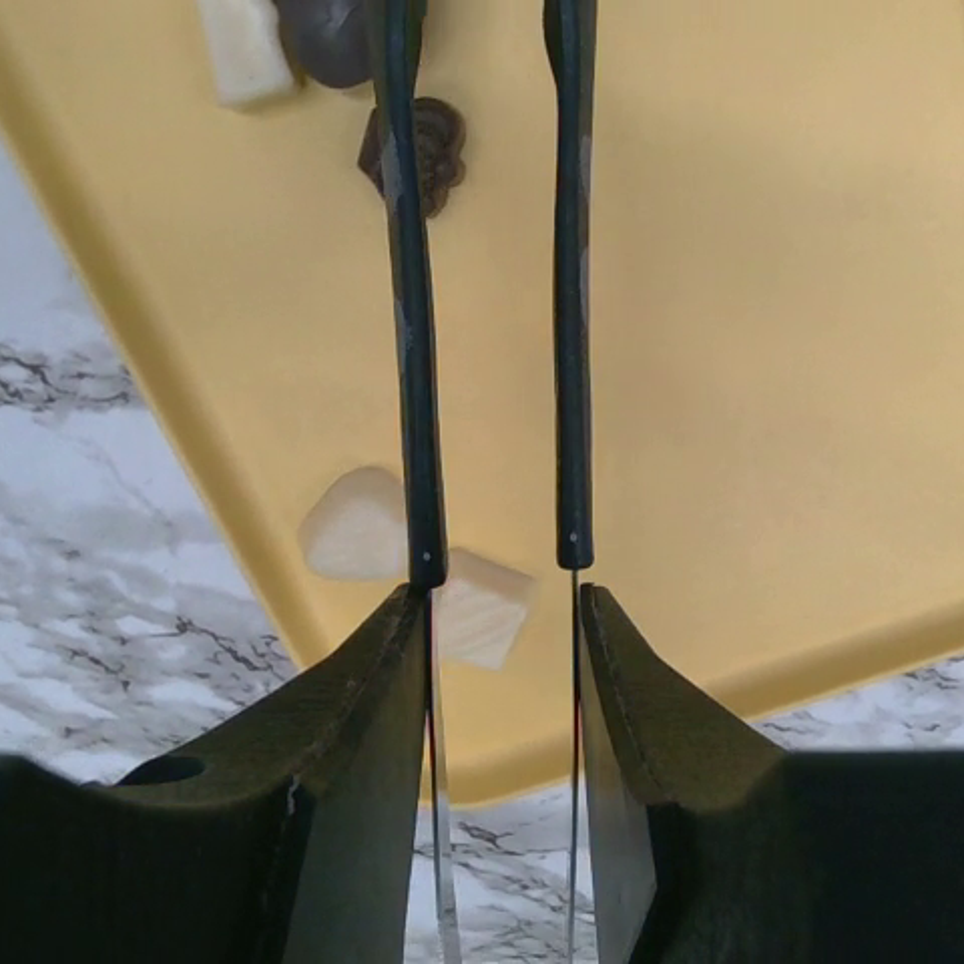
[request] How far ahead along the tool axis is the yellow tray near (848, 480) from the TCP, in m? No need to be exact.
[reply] 0.07 m
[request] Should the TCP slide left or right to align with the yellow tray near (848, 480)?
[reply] Right
